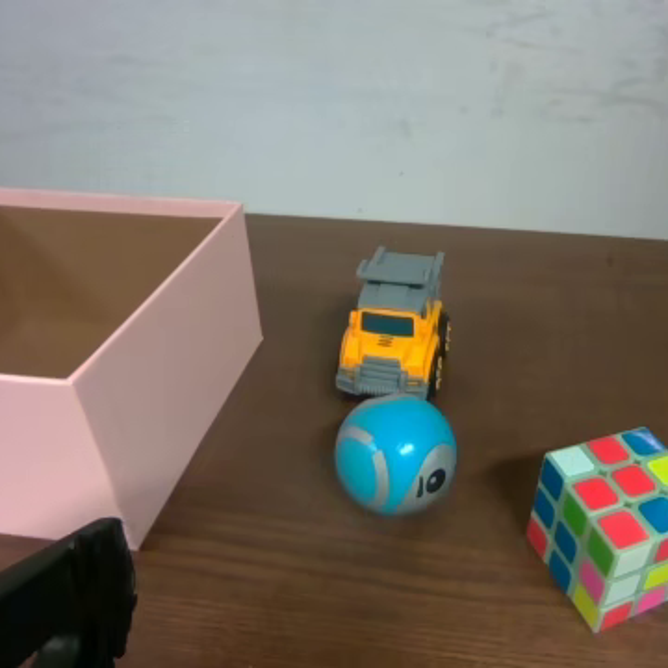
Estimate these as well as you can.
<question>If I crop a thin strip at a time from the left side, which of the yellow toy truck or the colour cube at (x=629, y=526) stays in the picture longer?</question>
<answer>the colour cube</answer>
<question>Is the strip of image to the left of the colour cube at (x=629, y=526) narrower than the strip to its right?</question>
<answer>no</answer>
